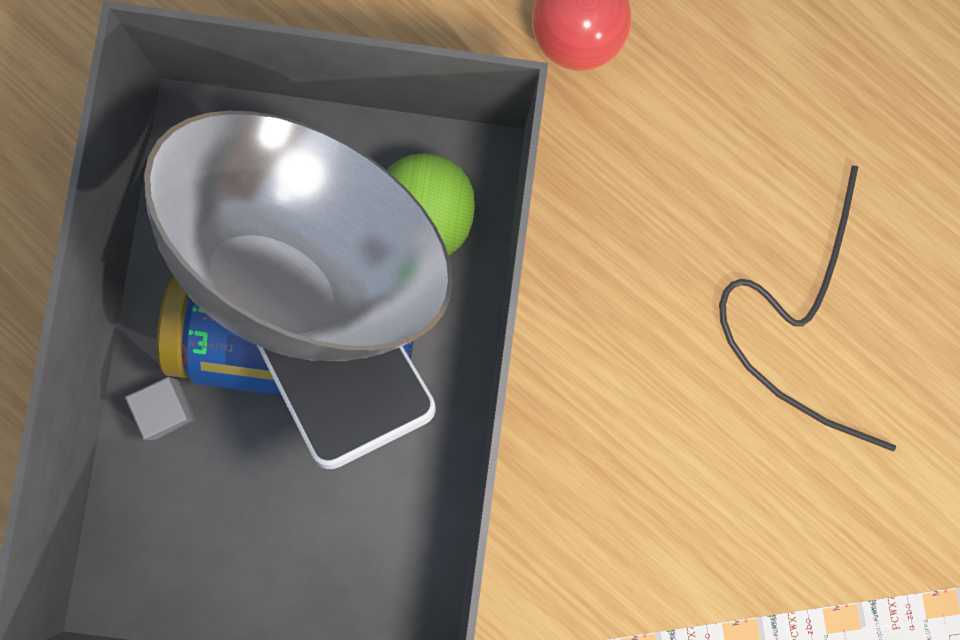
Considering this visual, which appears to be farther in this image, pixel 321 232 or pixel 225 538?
pixel 225 538

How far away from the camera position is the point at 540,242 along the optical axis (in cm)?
74.0

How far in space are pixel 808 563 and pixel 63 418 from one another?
48.3 centimetres

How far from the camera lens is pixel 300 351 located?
53.6 centimetres

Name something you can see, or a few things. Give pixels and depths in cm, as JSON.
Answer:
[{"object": "bowl", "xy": [294, 237], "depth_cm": 64.7}]

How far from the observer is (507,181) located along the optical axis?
29.17 inches

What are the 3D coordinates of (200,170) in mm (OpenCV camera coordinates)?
(-157, -84, 609)

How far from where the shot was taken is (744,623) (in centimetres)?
71.3

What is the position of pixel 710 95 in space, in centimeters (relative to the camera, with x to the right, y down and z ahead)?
(16.1, -15.7, 75.7)

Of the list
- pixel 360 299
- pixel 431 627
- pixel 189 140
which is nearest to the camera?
pixel 189 140

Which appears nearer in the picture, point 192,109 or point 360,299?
point 360,299

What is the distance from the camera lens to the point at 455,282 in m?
0.73

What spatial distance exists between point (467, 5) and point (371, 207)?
19.2 cm

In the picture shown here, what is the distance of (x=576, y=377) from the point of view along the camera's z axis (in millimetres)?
729

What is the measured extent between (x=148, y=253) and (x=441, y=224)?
0.21 meters

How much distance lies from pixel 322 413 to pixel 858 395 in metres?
0.37

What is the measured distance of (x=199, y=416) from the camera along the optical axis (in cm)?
71.4

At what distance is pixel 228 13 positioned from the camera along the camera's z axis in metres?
0.75
